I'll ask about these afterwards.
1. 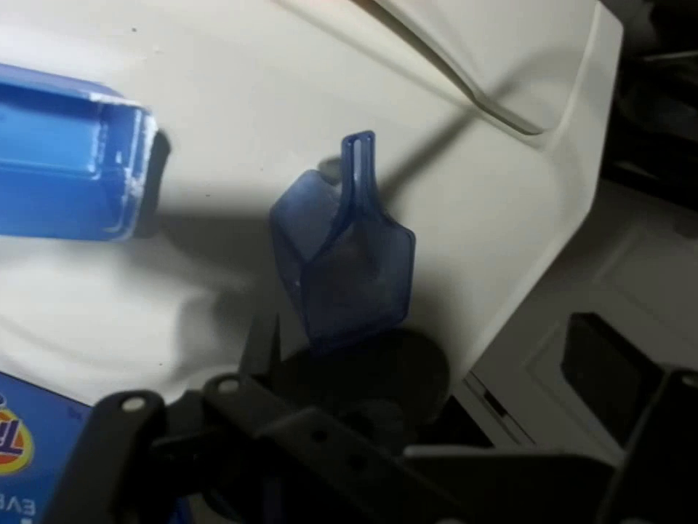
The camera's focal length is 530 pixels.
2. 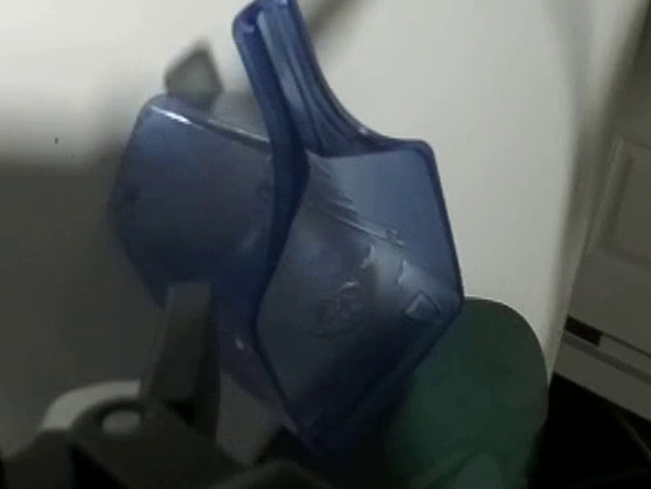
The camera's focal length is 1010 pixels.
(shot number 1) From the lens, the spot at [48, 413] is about 28.8 cm away.
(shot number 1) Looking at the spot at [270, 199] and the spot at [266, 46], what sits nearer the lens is the spot at [266, 46].
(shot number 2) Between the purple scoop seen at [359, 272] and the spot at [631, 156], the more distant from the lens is the spot at [631, 156].
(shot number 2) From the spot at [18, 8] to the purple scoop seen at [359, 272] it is 10.1 cm.
